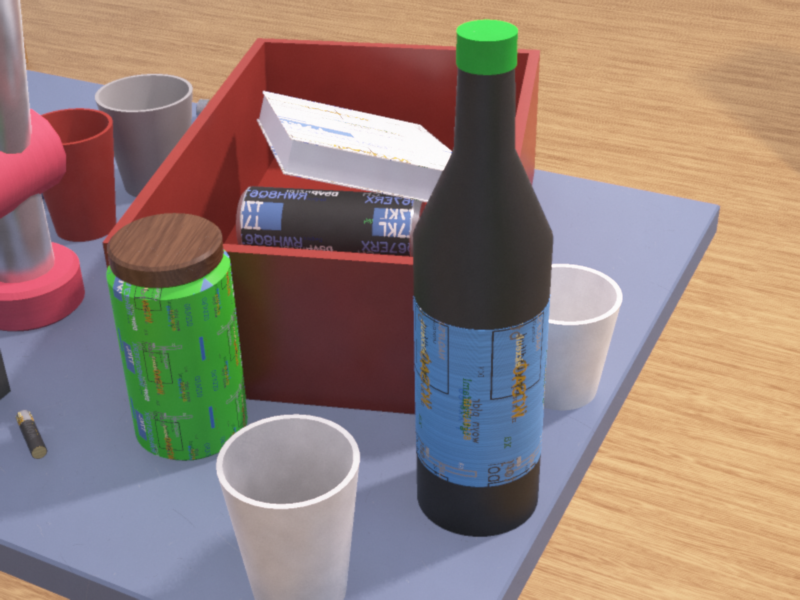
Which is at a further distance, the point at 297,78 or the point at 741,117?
the point at 741,117

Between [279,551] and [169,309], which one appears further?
[169,309]

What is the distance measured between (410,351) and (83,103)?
651 mm

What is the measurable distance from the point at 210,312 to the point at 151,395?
7.0cm

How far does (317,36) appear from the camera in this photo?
11.662 ft

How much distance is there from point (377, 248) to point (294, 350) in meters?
0.103

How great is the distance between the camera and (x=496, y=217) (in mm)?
598

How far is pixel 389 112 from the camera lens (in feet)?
3.579

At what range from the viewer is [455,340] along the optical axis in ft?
2.063

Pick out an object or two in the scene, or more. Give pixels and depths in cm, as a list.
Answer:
- can (327, 220): 84.1 cm
- jar (177, 334): 70.6 cm

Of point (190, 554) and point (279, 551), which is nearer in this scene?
point (279, 551)

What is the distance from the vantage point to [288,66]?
42.64 inches

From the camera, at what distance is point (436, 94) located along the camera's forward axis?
107.3 centimetres

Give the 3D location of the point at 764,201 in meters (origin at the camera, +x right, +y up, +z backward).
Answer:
(0.814, 0.220, -2.619)

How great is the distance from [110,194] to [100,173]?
0.028 meters

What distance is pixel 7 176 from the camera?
83.2 cm

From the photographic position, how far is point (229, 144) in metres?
0.993

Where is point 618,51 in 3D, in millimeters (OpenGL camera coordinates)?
(634, 721, -3401)
